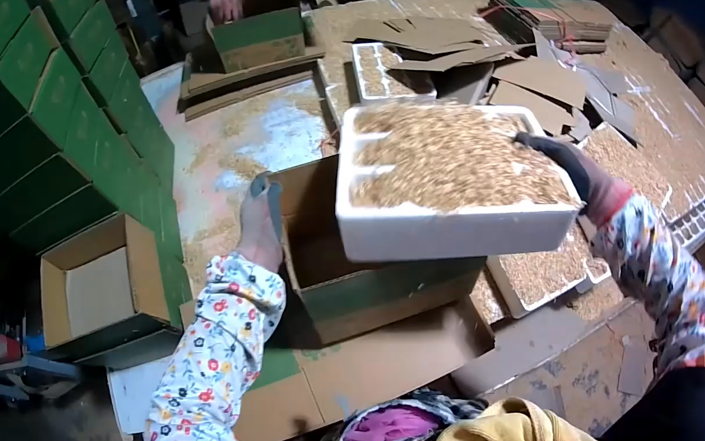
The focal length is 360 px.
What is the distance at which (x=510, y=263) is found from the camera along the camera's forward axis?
664mm

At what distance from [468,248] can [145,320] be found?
0.481m

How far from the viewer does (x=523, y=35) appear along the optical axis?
0.948m

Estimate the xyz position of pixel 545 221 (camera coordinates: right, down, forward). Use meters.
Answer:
(0.183, -0.001, 0.305)

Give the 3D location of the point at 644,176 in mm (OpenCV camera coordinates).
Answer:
(641, -106, 585)

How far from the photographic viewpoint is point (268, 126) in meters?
0.943

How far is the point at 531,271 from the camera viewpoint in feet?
2.144

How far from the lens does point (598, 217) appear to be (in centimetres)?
32.2

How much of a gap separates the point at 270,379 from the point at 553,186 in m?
0.499

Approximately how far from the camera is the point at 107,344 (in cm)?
49.2

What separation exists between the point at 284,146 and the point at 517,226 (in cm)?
71.6

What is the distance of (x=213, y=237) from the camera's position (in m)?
0.795

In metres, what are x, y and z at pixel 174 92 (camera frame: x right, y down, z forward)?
(-0.605, -0.437, 1.046)

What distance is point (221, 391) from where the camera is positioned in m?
0.289

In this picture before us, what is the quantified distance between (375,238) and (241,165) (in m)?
0.659

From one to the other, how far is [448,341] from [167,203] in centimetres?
69.4

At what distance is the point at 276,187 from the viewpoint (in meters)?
0.433

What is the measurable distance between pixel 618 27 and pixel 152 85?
6.808ft
